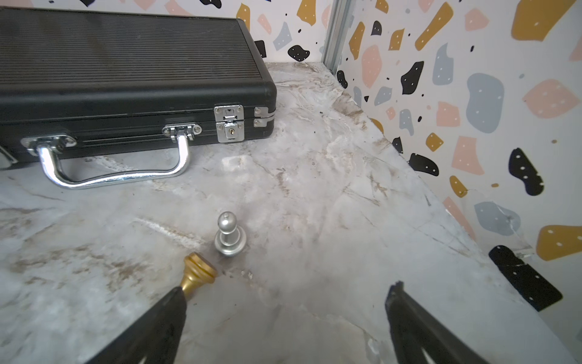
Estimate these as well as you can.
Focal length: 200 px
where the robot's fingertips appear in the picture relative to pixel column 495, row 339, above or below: Above.
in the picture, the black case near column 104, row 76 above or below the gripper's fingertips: Above.
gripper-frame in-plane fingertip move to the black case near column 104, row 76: 16 cm left; 8 cm up.
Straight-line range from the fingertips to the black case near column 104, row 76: 22 cm.
